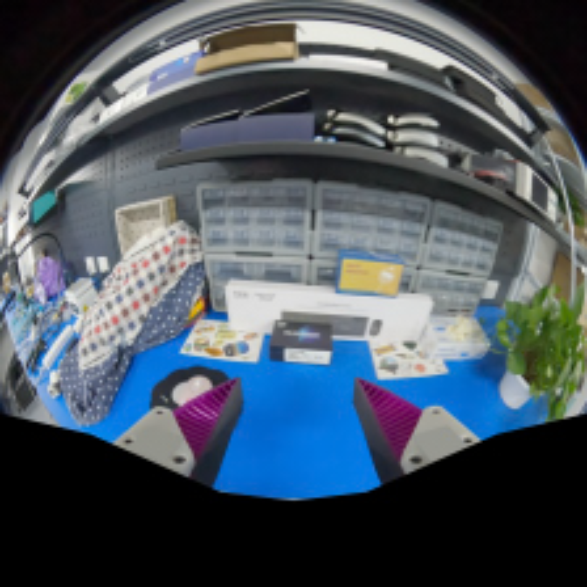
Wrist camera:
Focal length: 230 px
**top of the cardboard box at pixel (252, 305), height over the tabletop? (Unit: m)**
About 0.141 m

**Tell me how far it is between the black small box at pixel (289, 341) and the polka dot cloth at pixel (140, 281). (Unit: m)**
About 0.411 m

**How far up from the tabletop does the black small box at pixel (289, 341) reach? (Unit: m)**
About 0.054 m

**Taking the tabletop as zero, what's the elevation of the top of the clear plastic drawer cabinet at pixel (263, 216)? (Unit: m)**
About 0.375 m

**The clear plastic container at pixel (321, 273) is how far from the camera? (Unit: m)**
About 0.582 m

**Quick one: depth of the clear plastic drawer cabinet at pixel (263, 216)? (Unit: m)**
About 0.529 m

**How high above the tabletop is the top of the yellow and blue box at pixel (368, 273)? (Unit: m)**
About 0.236 m

